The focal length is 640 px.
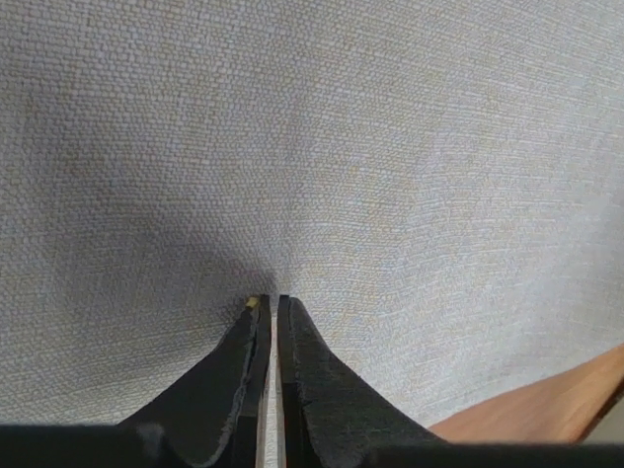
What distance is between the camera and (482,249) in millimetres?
199

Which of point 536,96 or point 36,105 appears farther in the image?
point 536,96

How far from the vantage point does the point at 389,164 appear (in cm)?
15.7

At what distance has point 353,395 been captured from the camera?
3.49 inches

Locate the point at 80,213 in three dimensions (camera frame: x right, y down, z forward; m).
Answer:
(-0.042, -0.004, 0.113)

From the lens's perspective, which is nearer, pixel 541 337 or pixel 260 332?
pixel 260 332

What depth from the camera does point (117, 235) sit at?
0.393 feet

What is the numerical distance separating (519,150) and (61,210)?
0.133 m

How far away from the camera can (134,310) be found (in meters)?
0.130

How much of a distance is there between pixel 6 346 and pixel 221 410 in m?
0.056

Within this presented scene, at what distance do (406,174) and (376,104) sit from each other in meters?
0.023

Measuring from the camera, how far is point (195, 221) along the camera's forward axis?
0.129m

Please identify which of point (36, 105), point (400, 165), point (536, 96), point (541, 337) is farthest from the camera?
point (541, 337)

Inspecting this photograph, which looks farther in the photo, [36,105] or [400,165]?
[400,165]

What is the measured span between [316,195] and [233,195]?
22 millimetres

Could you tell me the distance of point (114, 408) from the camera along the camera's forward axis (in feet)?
0.454

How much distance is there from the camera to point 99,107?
4.19 inches

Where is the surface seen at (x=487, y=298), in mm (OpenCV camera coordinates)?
(57, 21, 214)

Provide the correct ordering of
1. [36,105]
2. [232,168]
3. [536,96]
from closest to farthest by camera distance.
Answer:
[36,105] → [232,168] → [536,96]

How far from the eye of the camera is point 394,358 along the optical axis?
0.637 feet

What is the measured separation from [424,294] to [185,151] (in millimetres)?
95

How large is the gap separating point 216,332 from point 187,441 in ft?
0.259

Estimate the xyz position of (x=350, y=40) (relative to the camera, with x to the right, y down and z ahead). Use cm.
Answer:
(0.8, -4.0, 13.4)
